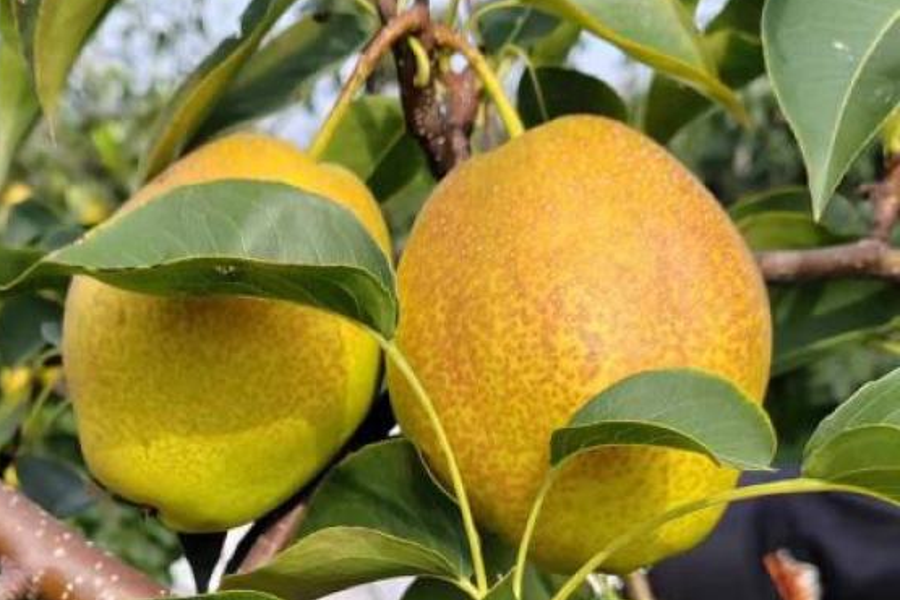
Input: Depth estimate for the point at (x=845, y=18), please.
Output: 539mm
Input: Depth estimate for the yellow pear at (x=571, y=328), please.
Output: 507mm
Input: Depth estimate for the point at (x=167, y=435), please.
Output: 538mm
